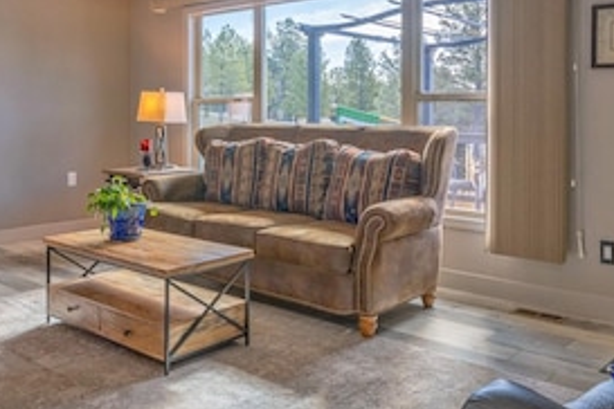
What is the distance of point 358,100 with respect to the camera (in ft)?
15.1

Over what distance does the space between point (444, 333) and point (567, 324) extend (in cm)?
70

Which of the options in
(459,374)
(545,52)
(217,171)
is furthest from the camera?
(217,171)

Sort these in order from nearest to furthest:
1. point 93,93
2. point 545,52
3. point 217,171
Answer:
1. point 545,52
2. point 217,171
3. point 93,93

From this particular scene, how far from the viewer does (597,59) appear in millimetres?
3482

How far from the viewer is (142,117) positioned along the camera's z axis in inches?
204

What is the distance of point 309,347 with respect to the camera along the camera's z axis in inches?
126

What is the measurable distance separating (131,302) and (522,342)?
1898 mm

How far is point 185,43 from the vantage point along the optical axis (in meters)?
5.66

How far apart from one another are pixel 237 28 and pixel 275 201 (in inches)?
74.0

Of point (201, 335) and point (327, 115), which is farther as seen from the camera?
point (327, 115)

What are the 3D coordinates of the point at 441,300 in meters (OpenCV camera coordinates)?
(0.80, 0.54, 4.07)

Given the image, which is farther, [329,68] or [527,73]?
[329,68]

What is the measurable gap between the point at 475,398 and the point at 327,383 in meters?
1.61

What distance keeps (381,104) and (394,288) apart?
1491 millimetres

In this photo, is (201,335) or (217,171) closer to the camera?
(201,335)

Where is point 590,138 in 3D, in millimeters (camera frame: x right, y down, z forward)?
(1520, -377, 3577)

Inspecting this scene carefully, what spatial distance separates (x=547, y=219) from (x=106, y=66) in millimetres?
4200

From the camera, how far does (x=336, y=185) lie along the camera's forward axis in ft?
12.9

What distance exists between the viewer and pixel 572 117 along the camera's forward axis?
360 cm

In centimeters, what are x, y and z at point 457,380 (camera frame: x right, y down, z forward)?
(61, 71, 286)

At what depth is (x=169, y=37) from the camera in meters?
5.79

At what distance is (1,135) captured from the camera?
530 centimetres
